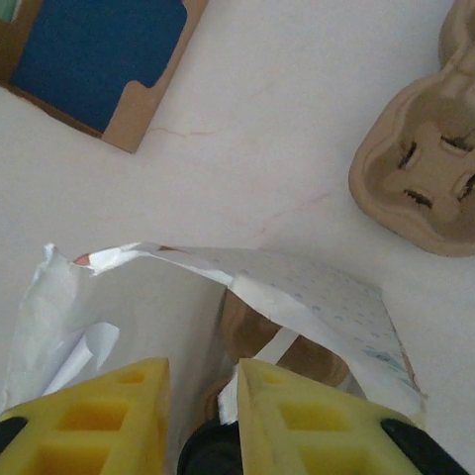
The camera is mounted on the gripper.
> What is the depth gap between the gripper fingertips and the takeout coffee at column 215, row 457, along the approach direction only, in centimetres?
10.0 cm
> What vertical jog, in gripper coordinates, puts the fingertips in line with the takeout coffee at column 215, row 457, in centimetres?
down 18.1 cm
